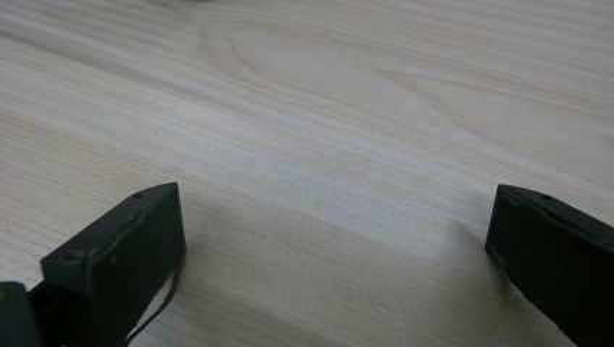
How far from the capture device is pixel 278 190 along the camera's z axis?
0.107 m

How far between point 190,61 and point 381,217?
0.102 meters

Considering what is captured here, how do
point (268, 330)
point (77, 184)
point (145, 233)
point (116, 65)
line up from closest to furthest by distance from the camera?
point (145, 233) → point (268, 330) → point (77, 184) → point (116, 65)

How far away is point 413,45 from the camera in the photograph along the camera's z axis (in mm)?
138

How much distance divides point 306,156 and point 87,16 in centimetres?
13.0

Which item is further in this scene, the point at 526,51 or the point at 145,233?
the point at 526,51

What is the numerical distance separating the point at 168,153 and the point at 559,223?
11.4 centimetres

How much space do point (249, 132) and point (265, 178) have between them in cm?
2.1

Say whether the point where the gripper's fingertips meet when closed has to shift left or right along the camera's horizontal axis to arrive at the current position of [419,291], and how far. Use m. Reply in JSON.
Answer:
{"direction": "right", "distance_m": 0.024}

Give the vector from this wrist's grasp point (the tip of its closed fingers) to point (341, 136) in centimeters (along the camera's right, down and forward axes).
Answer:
(0.4, -2.0, 0.4)

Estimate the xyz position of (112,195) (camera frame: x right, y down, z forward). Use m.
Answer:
(-0.066, 0.008, 0.106)

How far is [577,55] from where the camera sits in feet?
0.443

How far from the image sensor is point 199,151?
0.114m

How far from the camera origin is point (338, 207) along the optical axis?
104mm

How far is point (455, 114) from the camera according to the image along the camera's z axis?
121 mm

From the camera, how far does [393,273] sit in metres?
0.094

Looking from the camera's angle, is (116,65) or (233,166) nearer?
(233,166)

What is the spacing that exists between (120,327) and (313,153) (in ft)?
0.245

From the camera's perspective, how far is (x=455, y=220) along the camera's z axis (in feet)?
0.333

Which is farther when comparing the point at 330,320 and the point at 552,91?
the point at 552,91

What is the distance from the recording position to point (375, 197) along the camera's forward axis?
10.5 centimetres

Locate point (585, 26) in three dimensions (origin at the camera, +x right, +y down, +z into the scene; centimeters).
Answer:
(12.8, -6.7, 14.3)

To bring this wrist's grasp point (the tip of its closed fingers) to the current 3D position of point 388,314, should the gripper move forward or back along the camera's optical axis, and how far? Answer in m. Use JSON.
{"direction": "back", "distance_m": 0.024}

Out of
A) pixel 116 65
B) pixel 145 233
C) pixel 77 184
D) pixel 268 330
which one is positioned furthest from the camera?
pixel 116 65

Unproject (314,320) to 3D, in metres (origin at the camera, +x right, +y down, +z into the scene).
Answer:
(0.002, 0.041, 0.088)

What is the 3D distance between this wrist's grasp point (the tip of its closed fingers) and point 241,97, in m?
0.052

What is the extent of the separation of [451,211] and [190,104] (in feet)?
0.339
